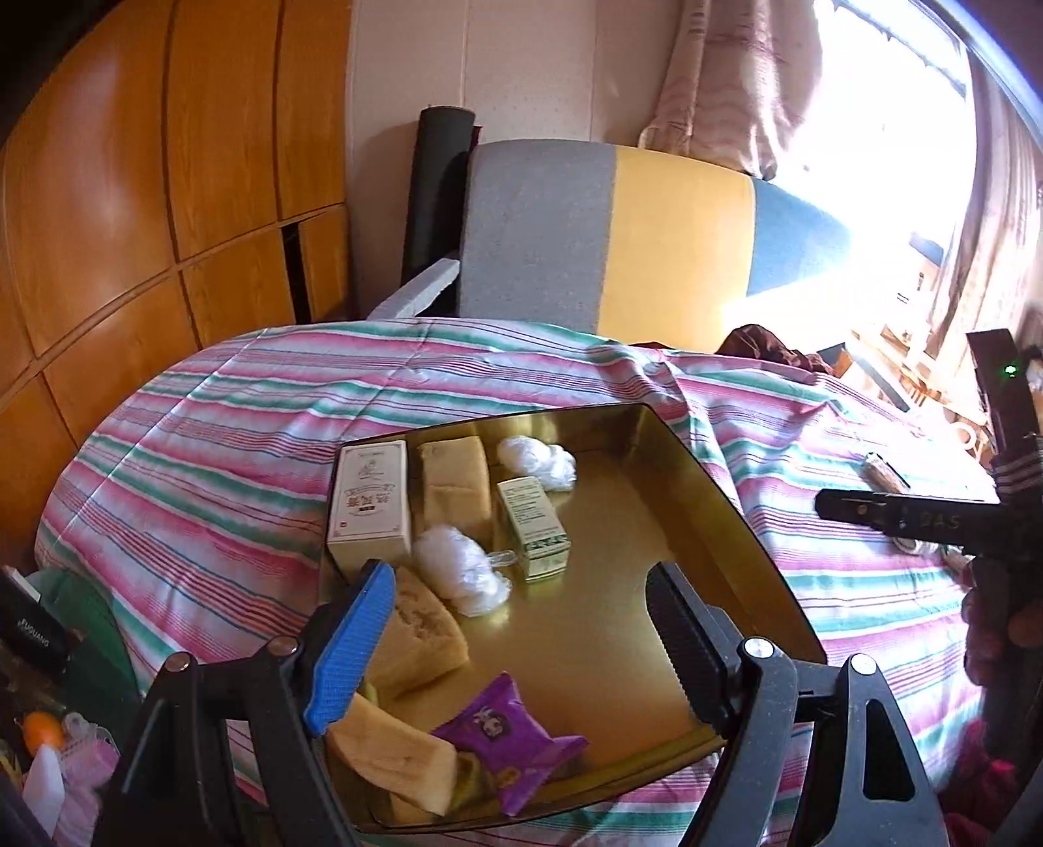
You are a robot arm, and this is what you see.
Q1. Would the green box at (532, 528) go between two walls 10 millimeters apart?
1) No
2) Yes
A1. 1)

Q2. Which is further into the scene, the green box at (532, 528) or the purple packet?
1) the green box
2) the purple packet
A2. 1)

Q3. Could you estimate how far the white box at (369, 505) is from the camera?
1) 117 millimeters
2) 253 millimeters
A3. 2)

Q4. what depth is the gold tray at
1) 682 millimeters
2) 351 millimeters
3) 180 millimeters
A4. 2)

